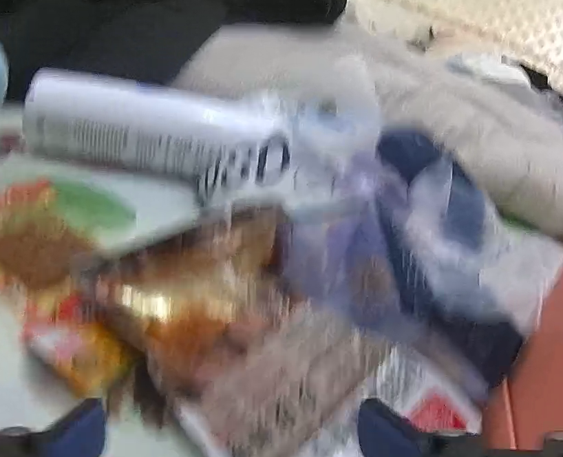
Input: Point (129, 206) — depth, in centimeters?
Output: It's about 32.0 cm away.
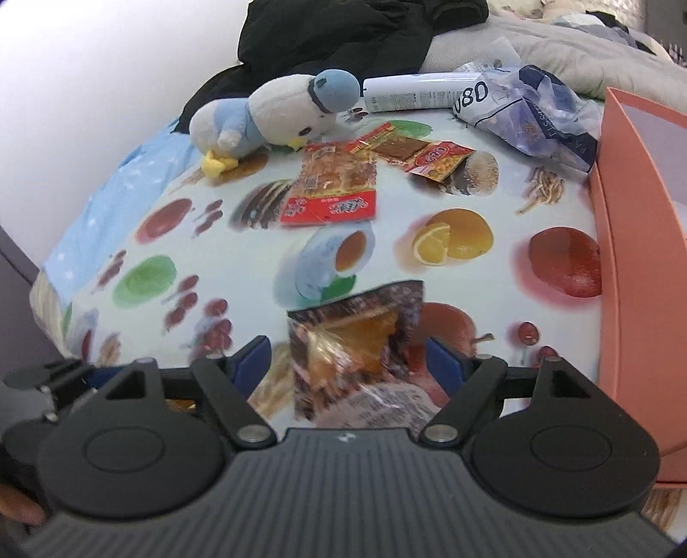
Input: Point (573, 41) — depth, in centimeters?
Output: It's about 43.2 cm away.
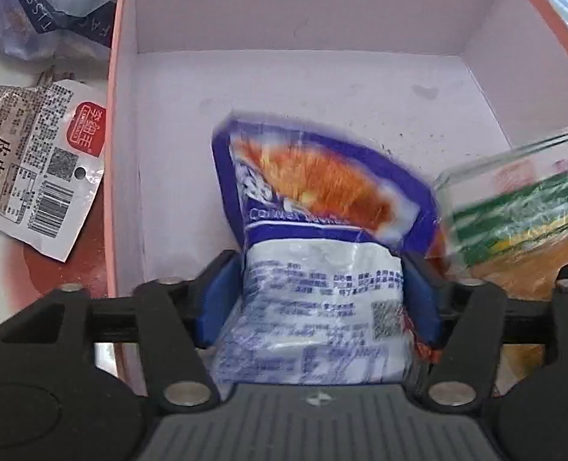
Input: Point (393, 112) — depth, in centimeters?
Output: It's about 33.0 cm away.
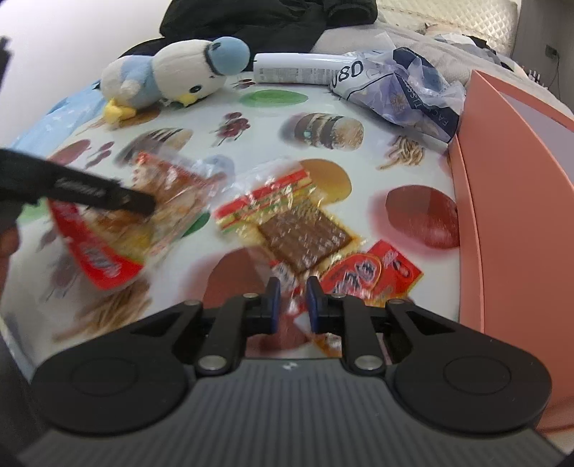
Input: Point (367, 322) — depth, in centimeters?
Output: It's about 7.6 cm away.
